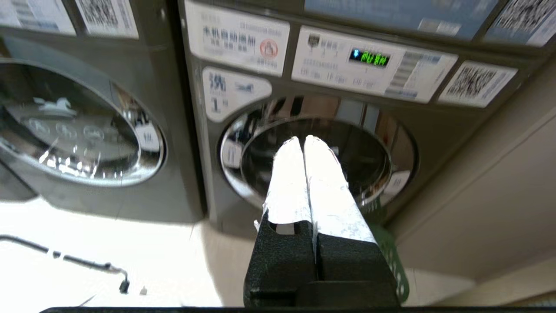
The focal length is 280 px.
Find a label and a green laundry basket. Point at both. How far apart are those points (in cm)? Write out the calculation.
Label: pixel (365, 65), depth ≈ 52.2 cm
Green laundry basket: pixel (385, 239), depth ≈ 102.6 cm
Difference across the image ≈ 52.3 cm
Depth difference = 102.6 - 52.2 = 50.4 cm
Total distance = sqrt(difference across the image^2 + depth difference^2) = sqrt(52.3^2 + 50.4^2) = 72.6 cm
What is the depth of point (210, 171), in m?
0.884
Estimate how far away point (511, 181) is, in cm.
73.7
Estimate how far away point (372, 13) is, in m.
0.448
